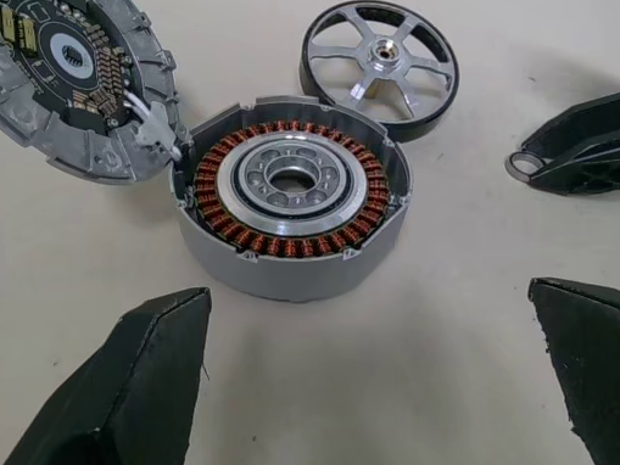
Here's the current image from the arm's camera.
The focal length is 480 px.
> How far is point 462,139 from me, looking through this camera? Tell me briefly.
Close to 241 mm.
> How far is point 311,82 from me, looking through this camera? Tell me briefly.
Close to 231 mm.
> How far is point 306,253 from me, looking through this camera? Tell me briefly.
Close to 162 mm.
